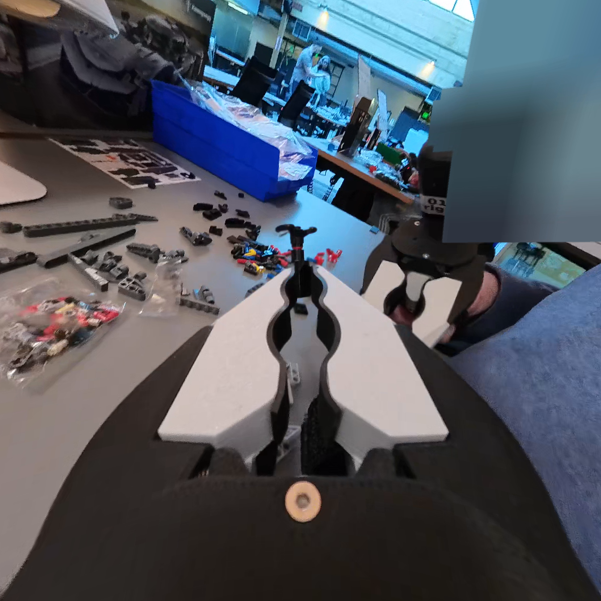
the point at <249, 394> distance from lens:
0.072 m.
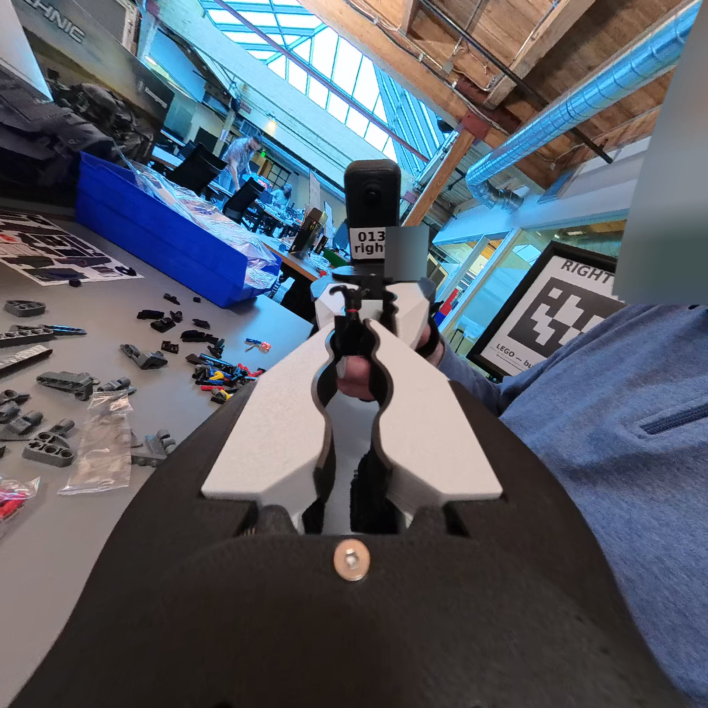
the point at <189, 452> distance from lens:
0.072 m.
